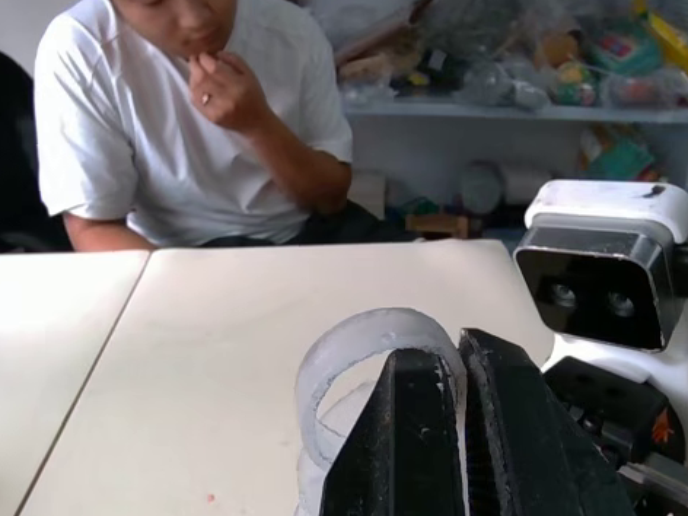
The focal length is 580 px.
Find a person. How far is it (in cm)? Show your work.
Location: (190, 104)
Opposite edges: (35, 106), (340, 95)
Size in pixels = sqrt((340 - 35)**2 + (106 - 95)**2) = 305 px
Real size ~ 42.5 cm
Distance from the camera = focal length * real size / size in pixels = 580 * 42.5 / 305 = 80.8 cm
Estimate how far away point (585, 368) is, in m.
0.168
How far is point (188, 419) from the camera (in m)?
0.392
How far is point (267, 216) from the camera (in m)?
0.894
